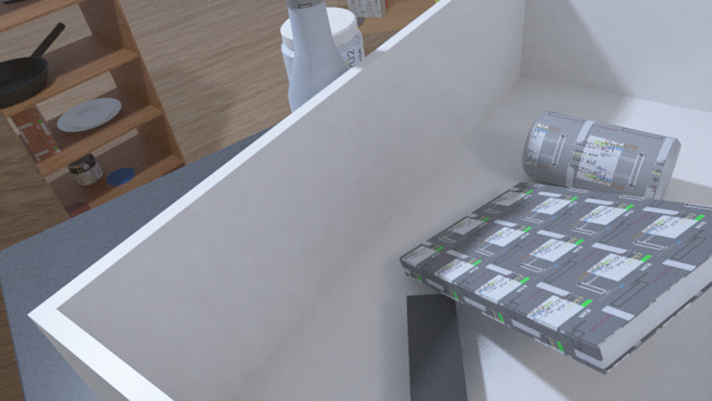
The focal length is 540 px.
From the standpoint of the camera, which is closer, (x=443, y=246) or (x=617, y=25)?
(x=443, y=246)

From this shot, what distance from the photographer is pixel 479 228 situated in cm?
44.9

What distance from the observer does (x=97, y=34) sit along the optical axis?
1689 millimetres

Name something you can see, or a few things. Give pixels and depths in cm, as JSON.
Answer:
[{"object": "can", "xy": [599, 156], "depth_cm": 46.9}, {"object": "book", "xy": [573, 266], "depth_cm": 34.4}]

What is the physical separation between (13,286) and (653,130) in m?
0.67

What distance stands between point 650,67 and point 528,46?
14.0cm

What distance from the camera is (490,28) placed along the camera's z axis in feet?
1.89

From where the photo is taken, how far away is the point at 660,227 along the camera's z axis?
1.129ft

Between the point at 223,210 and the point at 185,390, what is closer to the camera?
the point at 223,210

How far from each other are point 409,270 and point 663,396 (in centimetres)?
19.9

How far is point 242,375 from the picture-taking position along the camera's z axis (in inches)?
15.76

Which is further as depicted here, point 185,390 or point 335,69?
point 335,69

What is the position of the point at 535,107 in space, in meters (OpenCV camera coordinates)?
(0.214, -0.110, 0.637)

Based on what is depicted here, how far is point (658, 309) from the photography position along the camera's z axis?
0.29m

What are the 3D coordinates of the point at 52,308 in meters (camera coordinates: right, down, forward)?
(-0.147, 0.052, 0.260)

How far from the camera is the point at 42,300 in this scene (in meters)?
0.51

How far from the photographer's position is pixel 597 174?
47.3 centimetres

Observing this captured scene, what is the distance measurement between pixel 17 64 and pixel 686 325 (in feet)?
5.64
